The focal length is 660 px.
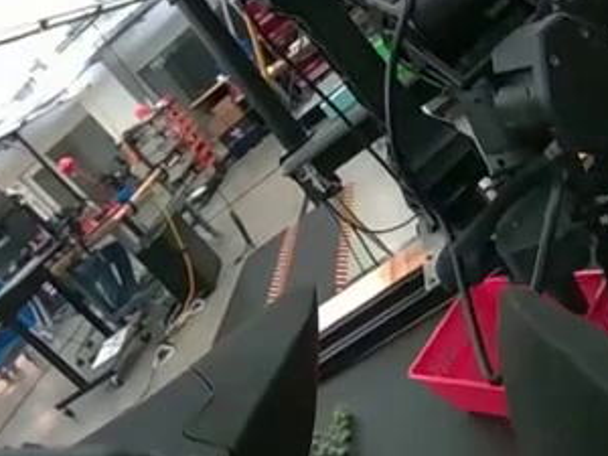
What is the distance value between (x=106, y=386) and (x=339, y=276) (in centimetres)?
200.0

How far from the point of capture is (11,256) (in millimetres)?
4132

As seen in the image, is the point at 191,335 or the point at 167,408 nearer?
the point at 167,408

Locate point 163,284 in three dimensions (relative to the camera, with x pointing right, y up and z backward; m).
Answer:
(-0.970, -0.389, -4.674)

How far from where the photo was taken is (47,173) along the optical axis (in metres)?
4.875

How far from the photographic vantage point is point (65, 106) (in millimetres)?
5013

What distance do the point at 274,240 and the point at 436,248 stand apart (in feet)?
12.048

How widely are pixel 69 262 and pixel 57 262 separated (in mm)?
93

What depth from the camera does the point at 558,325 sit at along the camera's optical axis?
8.6cm

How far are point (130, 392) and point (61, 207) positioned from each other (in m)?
1.571

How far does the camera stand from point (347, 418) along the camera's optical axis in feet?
2.177

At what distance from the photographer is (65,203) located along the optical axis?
4.875 metres

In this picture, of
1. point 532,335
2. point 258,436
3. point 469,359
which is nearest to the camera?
point 258,436

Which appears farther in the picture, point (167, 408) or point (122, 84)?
point (122, 84)

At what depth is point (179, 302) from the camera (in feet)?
15.384

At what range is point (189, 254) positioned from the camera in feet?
15.237

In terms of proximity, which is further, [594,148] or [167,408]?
[594,148]

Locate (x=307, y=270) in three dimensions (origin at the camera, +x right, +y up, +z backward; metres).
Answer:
(0.024, -0.227, -3.596)

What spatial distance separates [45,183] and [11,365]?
1398 millimetres

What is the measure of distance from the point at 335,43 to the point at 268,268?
3492 mm

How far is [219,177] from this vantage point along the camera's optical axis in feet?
17.327

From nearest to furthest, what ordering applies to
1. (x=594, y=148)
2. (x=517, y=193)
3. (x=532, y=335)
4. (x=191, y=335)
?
(x=532, y=335) < (x=594, y=148) < (x=517, y=193) < (x=191, y=335)

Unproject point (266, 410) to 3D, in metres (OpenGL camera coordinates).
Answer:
(-0.004, -0.018, -0.068)
